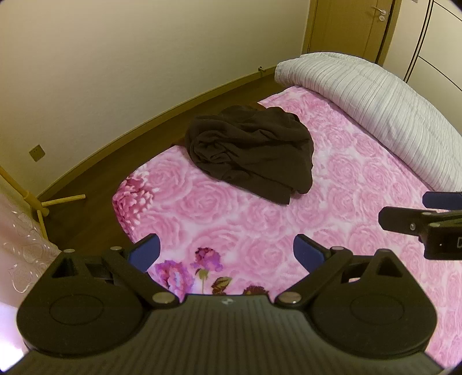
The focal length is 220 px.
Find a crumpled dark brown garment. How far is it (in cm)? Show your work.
Position in the image: (254, 150)
Endpoints: (192, 120), (311, 169)
Apparent size = √((311 - 192)² + (169 - 120)²) = 129 px
True size ≈ 24.7 cm
Depth = focal length · true size / apparent size = 220 · 24.7 / 129 = 42.1 cm
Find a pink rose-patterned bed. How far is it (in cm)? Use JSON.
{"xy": [360, 184], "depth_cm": 42.4}
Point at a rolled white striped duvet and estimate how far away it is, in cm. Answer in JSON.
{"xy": [375, 101], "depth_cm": 43.5}
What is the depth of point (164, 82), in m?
1.201
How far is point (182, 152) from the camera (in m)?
0.433
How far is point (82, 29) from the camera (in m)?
0.616
